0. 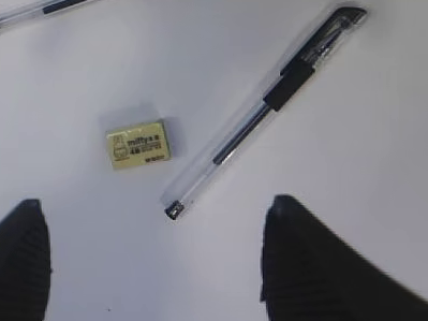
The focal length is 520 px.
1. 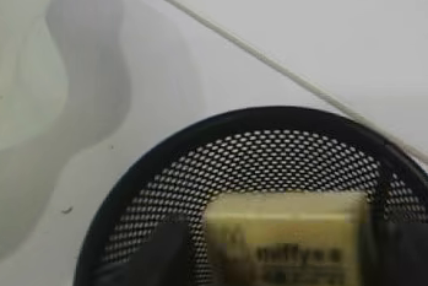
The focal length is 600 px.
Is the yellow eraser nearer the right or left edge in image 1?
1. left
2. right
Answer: 2
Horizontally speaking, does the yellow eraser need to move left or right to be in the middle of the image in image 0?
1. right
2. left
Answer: 1
